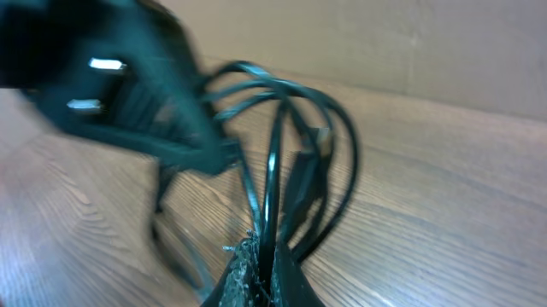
- Which sits closer to the camera, the point at (68, 160) or the point at (158, 129), in this frame?
- The point at (158, 129)
- Checking: how far is the point at (140, 113) from my camera right now?
- 12.0 cm
- Using depth, how far is the point at (158, 129) from the point at (140, 113)?
- 1.0 cm
